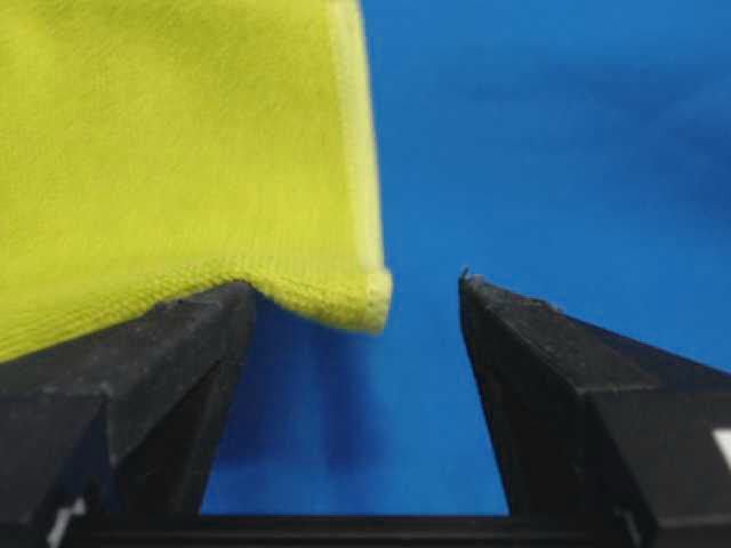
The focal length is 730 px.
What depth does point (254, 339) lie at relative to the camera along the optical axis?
17.8cm

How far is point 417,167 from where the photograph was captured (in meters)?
0.189

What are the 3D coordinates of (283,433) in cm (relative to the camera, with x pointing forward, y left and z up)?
(17.8, 1.7, -4.0)

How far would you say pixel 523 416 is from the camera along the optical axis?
132mm

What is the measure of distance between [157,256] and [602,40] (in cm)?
13.1

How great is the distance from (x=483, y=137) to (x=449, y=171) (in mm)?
13

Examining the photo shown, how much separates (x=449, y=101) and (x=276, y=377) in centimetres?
8.4

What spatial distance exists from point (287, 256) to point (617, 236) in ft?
0.298

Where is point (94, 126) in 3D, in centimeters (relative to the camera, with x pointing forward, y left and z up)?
(17.8, 6.3, 3.5)

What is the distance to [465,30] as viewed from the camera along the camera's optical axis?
0.194 m

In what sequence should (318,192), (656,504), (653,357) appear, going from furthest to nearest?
(318,192) → (653,357) → (656,504)

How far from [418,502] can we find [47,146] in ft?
0.416

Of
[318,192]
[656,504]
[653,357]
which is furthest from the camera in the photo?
[318,192]

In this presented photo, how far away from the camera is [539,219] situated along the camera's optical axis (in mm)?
191

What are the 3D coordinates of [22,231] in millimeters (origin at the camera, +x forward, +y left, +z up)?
(170, 77, 9)

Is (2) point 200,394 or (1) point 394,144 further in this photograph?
(1) point 394,144

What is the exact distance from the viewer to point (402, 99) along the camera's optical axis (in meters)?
0.190

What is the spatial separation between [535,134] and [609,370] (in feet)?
0.346

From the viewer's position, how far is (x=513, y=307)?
0.135 metres

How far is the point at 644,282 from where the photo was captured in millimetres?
193

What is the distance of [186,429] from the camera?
0.435ft

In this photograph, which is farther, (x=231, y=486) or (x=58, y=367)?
(x=231, y=486)
